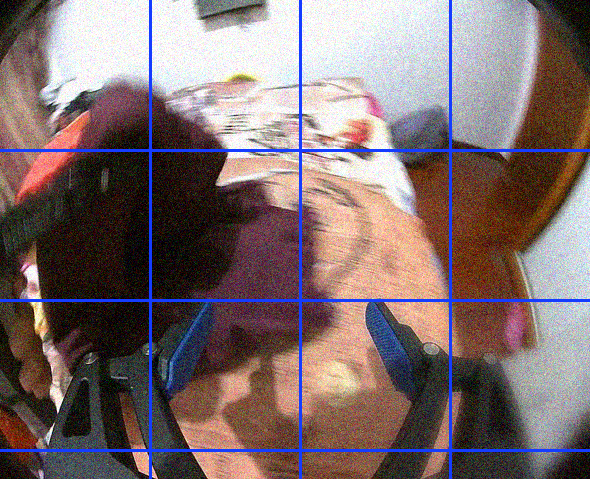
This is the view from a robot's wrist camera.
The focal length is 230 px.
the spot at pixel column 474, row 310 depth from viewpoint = 0.660 meters.
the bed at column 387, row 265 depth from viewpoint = 0.237 meters.
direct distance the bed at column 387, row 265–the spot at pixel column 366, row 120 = 0.491 meters.
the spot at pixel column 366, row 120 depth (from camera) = 0.541 meters.
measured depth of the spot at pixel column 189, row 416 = 0.130 meters.
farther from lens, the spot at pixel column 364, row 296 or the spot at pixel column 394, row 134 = The spot at pixel column 394, row 134.
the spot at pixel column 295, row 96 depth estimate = 0.566 meters.
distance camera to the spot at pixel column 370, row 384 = 0.155 meters.
